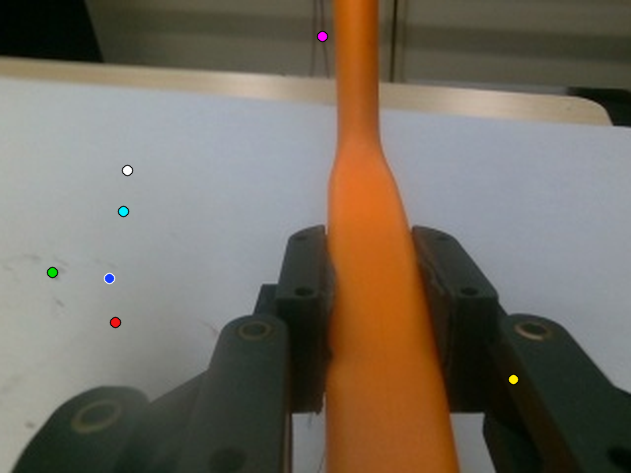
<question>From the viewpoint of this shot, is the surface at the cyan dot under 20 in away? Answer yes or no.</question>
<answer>Yes.</answer>
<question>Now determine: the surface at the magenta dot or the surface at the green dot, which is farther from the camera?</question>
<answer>The surface at the magenta dot.</answer>
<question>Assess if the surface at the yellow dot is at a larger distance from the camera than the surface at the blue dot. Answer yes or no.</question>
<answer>No.</answer>
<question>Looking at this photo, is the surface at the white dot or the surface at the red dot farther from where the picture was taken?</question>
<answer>The surface at the white dot.</answer>
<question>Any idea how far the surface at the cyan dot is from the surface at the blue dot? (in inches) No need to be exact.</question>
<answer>2 in.</answer>
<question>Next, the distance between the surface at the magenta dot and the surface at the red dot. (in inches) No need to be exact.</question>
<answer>53 in.</answer>
